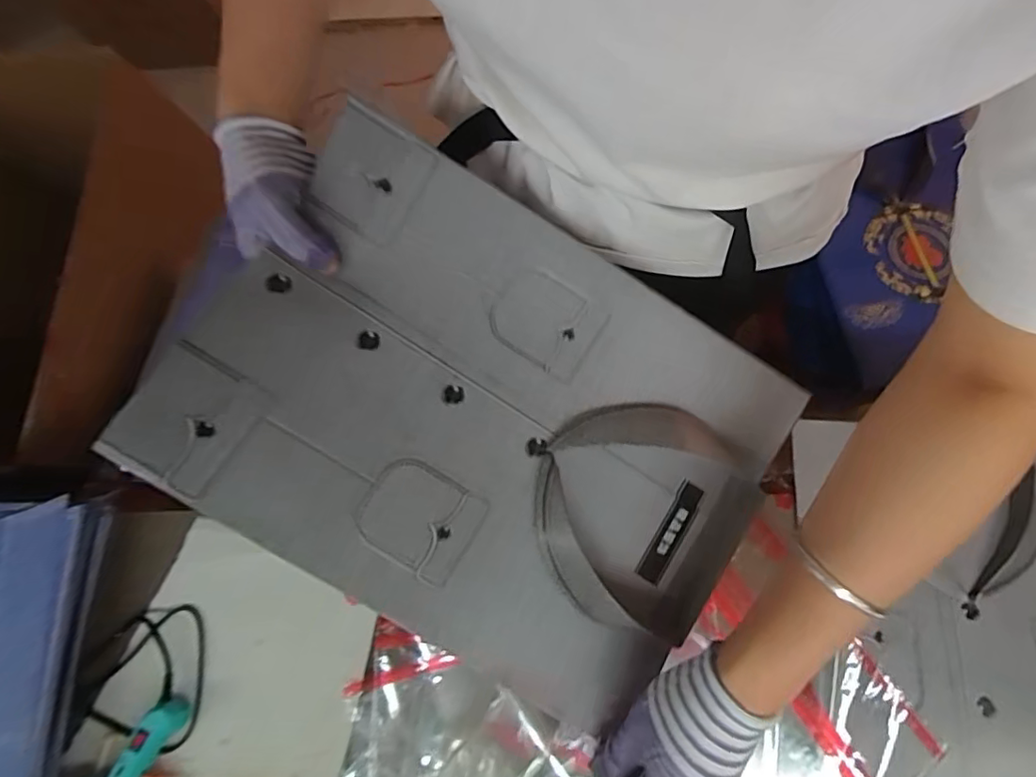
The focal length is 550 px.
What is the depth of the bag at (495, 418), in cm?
37.8
